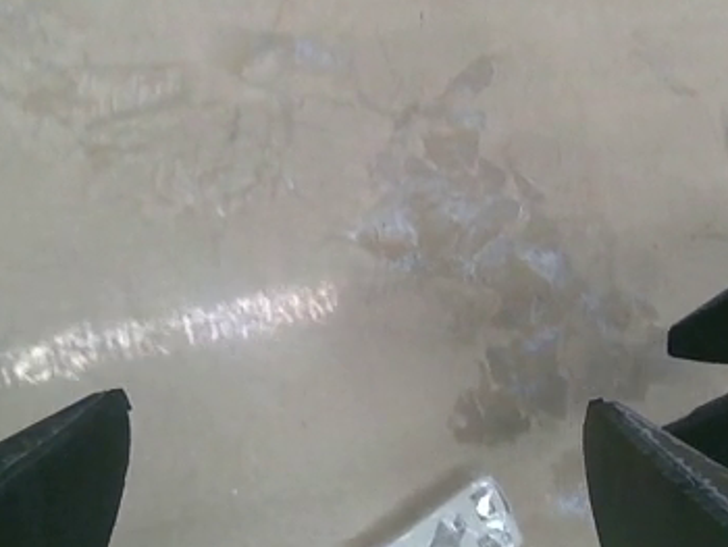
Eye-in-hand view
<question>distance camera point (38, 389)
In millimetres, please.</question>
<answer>I'd say 260 mm.</answer>
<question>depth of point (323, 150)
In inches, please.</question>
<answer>Approximately 12.7 in.</answer>
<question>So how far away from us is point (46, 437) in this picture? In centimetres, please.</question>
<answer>It's 11.5 cm away.</answer>
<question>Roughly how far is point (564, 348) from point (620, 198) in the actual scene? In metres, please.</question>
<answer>About 0.085 m apart.</answer>
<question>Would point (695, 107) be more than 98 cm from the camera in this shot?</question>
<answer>no</answer>
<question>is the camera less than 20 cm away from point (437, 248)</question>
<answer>no</answer>
